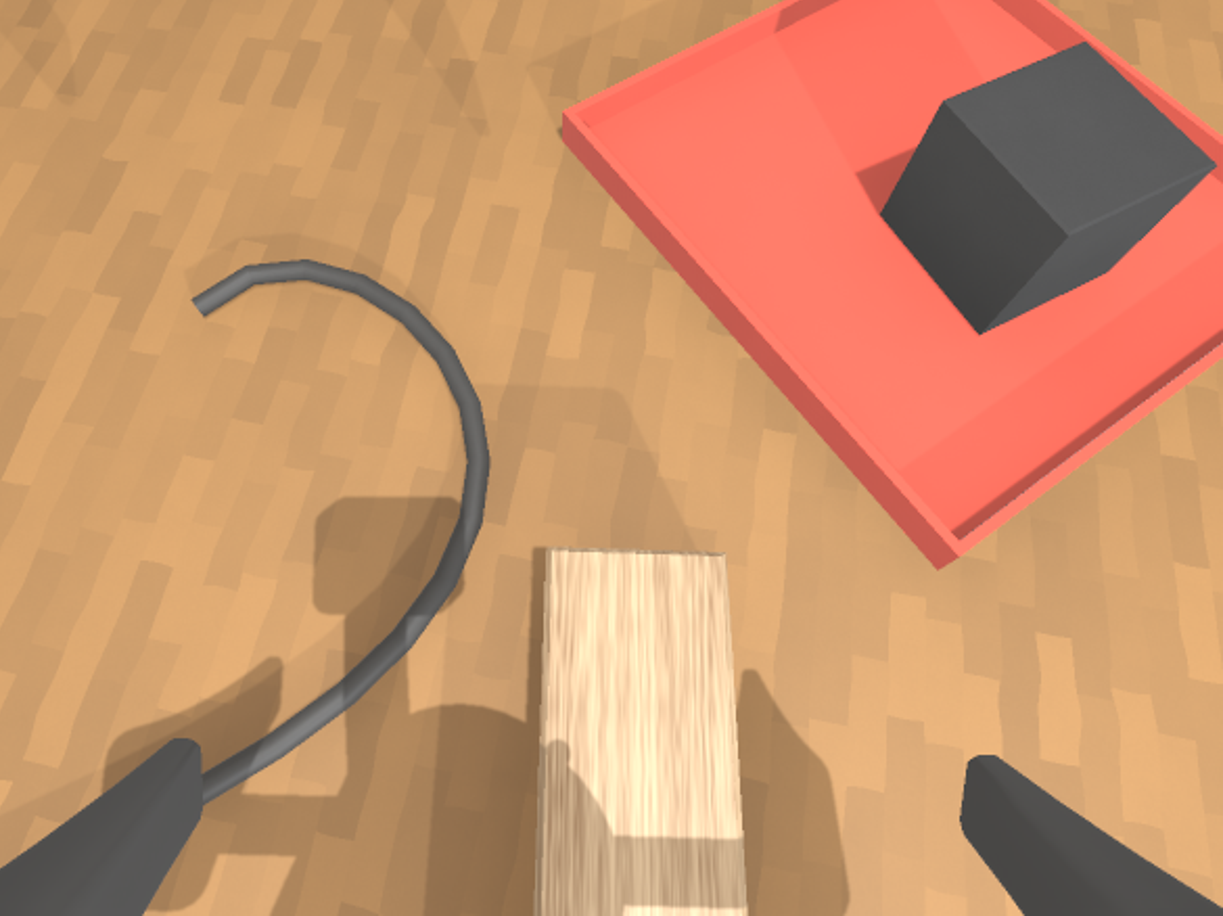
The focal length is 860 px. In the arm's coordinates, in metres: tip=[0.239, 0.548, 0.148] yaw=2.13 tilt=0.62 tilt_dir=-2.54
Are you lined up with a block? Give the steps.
Block: at (638, 737)
Going straight down, the gripper lands at: (573, 795)
Offset right in the image ≈ 0.014 m
Offset up in the image ≈ 0.011 m
Image right, in the arm's axes = (cos(yaw), sin(yaw)) = (cos(2.13), sin(2.13)) = (-0.531, 0.848)
Image up, in the arm's axes = (-sin(yaw), cos(yaw)) = (-0.848, -0.531)
Move = offset right · image right + offset up · image up = 0.014 · (-0.531, 0.848) + 0.011 · (-0.848, -0.531) = (-0.017, 0.006) m
Goal = tip + move = (0.239, 0.548) + (-0.017, 0.006) = (0.222, 0.554) m
Length of the move = √((-0.017)² + 0.006²) = 0.018 m
Lined up (within 0.02 m)? 0.018 < 0.02, so yes
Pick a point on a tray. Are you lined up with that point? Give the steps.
Tray: at (843, 291)
Going straight down, the gripper lands at: (573, 795)
Offset right in the image ≈ 0.081 m
Offset up in the image ≈ 0.141 m
Image right, in the arm's axes = (cos(yaw), sin(yaw)) = (cos(2.13), sin(2.13)) = (-0.531, 0.848)
Image up, in the arm's axes = (-sin(yaw), cos(yaw)) = (-0.848, -0.531)
Move = offset right · image right + offset up · image up = 0.081 · (-0.531, 0.848) + 0.141 · (-0.848, -0.531) = (-0.163, -0.006) m
Goal = tip + move = (0.239, 0.548) + (-0.163, -0.006) = (0.076, 0.542) m
Length of the move = √((-0.163)² + (-0.006)²) = 0.163 m
Lined up (within 0.02 m)? 0.163 ≥ 0.02, so no
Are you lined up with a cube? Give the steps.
Cube: at (1040, 185)
Going straight down, the gripper lands at: (573, 795)
Offset right in the image ≈ 0.116 m
Offset up in the image ≈ 0.141 m
Image right, in the arm's axes = (cos(yaw), sin(yaw)) = (cos(2.13), sin(2.13)) = (-0.531, 0.848)
Image up, in the arm's axes = (-sin(yaw), cos(yaw)) = (-0.848, -0.531)
Move = offset right · image right + offset up · image up = 0.116 · (-0.531, 0.848) + 0.141 · (-0.848, -0.531) = (-0.181, 0.023) m
Goal = tip + move = (0.239, 0.548) + (-0.181, 0.023) = (0.058, 0.571) m
Length of the move = √((-0.181)² + 0.023²) = 0.182 m
Lined up (within 0.02 m)? 0.182 ≥ 0.02, so no
